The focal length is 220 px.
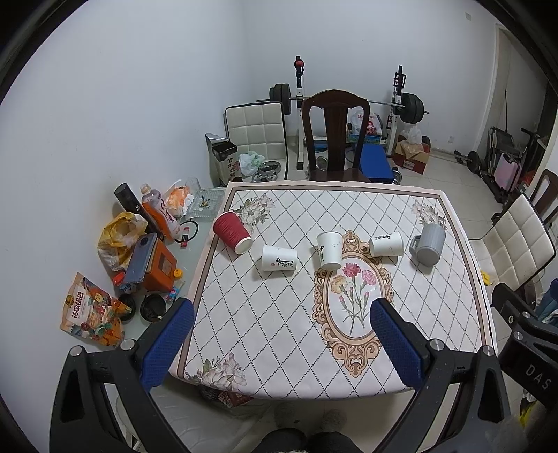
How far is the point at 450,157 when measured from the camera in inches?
83.14

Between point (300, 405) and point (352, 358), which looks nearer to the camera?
point (352, 358)

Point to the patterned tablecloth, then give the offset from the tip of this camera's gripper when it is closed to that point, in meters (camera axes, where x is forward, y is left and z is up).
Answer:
[279,331], offset (0.345, 0.000, -0.192)

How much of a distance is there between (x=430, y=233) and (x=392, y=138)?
1933mm

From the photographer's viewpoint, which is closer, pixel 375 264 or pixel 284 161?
pixel 375 264

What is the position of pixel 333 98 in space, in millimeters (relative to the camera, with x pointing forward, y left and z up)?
(1043, -315, 806)

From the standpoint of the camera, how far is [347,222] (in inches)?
25.89

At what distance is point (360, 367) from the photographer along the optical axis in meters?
0.40

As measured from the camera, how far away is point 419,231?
1.988 feet

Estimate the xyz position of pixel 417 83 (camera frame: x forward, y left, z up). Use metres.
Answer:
(1.523, -1.501, 1.665)

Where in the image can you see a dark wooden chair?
[334, 136]

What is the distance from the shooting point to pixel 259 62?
5.304 ft

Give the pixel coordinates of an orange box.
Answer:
(161,266)

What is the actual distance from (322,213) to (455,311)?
532 millimetres

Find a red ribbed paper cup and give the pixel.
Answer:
(232,232)

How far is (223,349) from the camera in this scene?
1.490 feet

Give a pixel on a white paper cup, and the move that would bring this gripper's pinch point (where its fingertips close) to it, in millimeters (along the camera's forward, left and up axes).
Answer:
[279,257], offset (405, 0, -19)

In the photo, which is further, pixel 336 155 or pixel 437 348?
pixel 336 155

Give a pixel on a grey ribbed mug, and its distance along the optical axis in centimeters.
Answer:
[430, 244], 48.9 centimeters

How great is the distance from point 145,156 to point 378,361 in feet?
3.19

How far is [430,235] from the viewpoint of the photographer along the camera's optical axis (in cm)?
50.7

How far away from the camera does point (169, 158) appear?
0.79 m

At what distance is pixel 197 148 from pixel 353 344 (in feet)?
3.67
